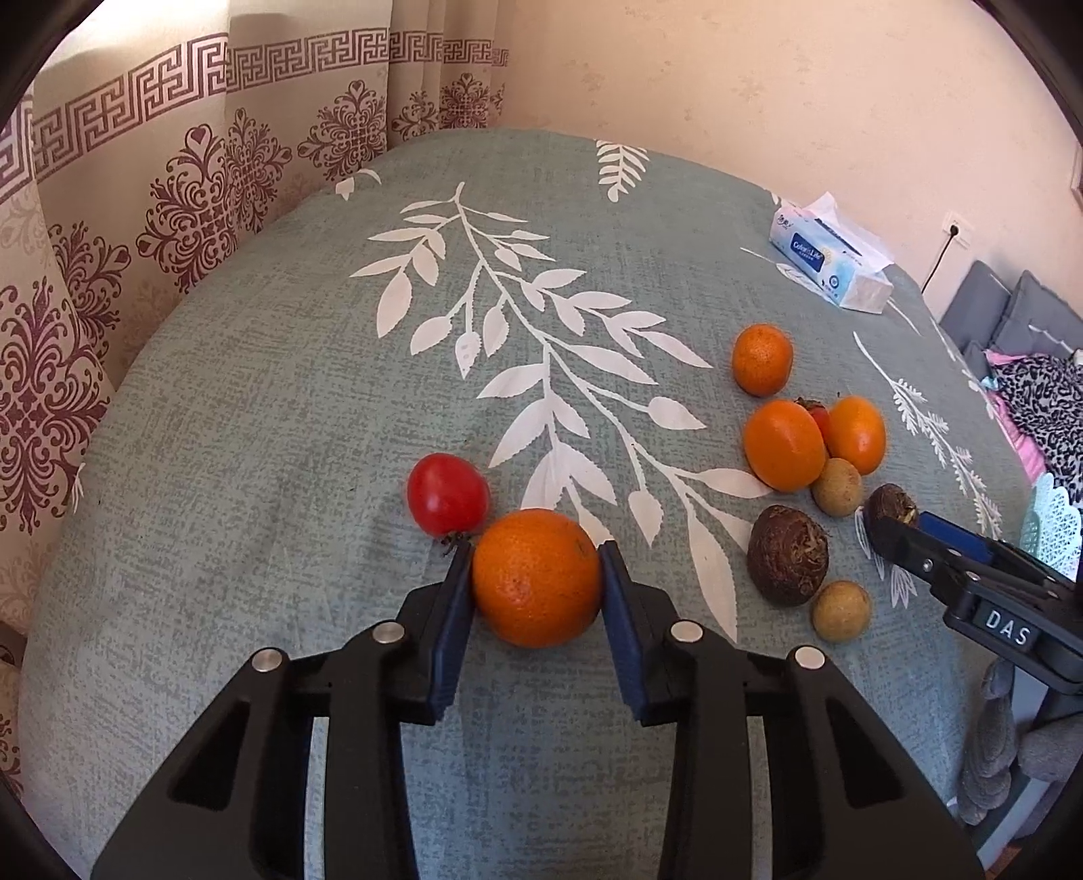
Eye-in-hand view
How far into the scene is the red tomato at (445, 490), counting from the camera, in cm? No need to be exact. approximately 13 cm
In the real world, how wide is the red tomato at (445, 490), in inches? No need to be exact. approximately 1 in
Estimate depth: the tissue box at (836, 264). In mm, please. approximately 283 mm
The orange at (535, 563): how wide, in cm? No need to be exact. approximately 3 cm
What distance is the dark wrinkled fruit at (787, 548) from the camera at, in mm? approximately 132 mm
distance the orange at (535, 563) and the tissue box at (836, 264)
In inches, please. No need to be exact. approximately 15 in
